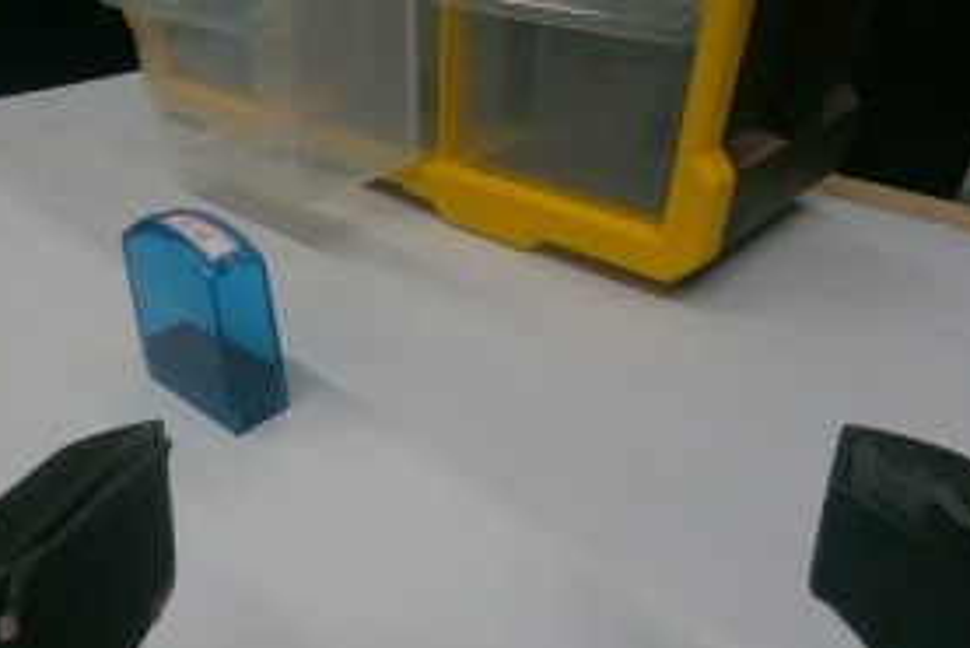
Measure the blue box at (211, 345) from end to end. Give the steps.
True span ≈ 6.5 cm
Edge pixels: (185, 211), (228, 428)
Apparent span = sqrt((228 - 185)^2 + (428 - 211)^2) = 221 px
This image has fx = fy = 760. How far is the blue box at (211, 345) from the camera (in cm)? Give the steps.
Depth = focal length * true span / apparent span = 760 * 6.5 / 221 = 22.4 cm
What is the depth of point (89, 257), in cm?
33.7
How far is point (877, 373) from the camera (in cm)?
26.2
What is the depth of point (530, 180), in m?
0.33
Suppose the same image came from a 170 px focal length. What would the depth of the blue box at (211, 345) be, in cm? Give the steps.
Depth = focal length * true span / apparent span = 170 * 6.5 / 221 = 5.0 cm
